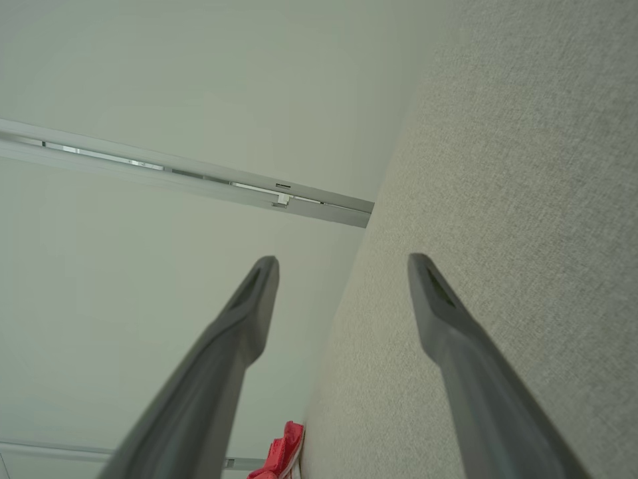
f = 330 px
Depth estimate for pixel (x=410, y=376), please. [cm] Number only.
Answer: 25.4
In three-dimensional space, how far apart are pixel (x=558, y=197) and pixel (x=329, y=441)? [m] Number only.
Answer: 0.407
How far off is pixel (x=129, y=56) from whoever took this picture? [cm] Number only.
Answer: 63.4
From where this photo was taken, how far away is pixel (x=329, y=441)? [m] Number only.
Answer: 0.426
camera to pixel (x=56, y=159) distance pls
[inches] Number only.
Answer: 26.8
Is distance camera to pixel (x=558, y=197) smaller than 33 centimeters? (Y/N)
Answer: Y
